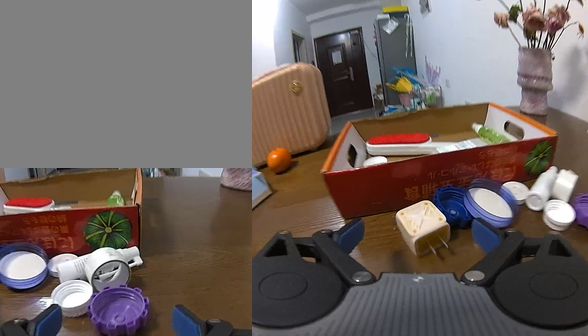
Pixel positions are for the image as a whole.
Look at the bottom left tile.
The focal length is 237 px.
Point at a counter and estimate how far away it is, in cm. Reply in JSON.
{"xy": [228, 265], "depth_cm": 27.3}
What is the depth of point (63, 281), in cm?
24.6
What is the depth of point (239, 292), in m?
0.23
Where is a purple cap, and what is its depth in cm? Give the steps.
Pixel: (119, 314)
Opposite edges: (90, 317), (148, 308)
Apparent size = sqrt((148 - 90)^2 + (317 - 308)^2) = 59 px
Physical size: about 5.0 cm
Distance from the camera = focal length * physical size / apparent size = 237 * 5.0 / 59 = 20.1 cm
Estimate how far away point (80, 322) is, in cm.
21.4
